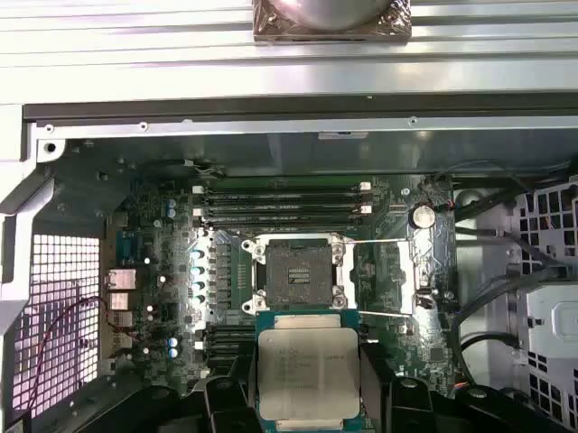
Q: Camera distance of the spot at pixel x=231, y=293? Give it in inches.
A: Its depth is about 12.8 inches.
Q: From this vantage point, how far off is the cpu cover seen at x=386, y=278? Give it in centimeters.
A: Estimated at 32.3 centimeters.
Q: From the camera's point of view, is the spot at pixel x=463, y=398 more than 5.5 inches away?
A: No
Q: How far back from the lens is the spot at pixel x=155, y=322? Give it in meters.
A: About 0.323 meters from the camera.
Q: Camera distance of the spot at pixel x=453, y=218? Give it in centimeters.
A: 32.7 centimeters.
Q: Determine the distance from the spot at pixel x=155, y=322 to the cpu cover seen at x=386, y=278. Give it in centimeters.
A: Close to 21.3 centimeters.
